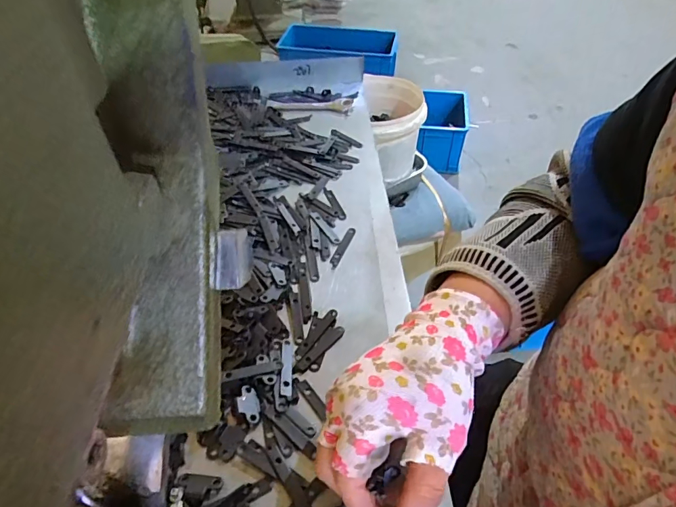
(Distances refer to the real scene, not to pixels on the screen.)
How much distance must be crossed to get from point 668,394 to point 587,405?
0.172 feet

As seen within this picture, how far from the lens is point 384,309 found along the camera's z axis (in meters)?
0.384

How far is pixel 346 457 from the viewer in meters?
0.240

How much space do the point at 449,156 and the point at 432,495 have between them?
1.622 metres

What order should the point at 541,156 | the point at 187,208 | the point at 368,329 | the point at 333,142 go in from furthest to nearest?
the point at 541,156
the point at 333,142
the point at 368,329
the point at 187,208

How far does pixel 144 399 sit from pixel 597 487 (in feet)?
0.738

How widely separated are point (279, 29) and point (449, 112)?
1318 millimetres

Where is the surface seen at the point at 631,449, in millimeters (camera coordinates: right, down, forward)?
(140, 94, 212)

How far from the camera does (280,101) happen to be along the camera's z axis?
62.9cm

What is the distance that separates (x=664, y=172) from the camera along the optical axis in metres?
0.204

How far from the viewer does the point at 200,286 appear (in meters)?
0.145

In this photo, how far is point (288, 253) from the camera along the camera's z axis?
0.425 m

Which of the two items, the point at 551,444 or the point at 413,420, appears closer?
the point at 413,420

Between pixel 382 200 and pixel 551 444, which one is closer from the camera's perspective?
pixel 551 444

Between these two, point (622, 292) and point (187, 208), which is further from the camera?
point (622, 292)

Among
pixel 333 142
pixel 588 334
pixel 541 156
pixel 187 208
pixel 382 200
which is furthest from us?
pixel 541 156

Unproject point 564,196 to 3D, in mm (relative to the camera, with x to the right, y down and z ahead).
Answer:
(170, -43, 331)

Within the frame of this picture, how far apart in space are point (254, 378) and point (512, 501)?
233 millimetres

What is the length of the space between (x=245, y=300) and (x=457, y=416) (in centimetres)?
20.2

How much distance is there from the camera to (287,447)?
30.7 centimetres

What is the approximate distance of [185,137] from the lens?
0.446ft

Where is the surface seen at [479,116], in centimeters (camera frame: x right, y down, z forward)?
(65.7, -63.8, 205.0)

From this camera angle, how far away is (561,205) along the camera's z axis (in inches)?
12.94
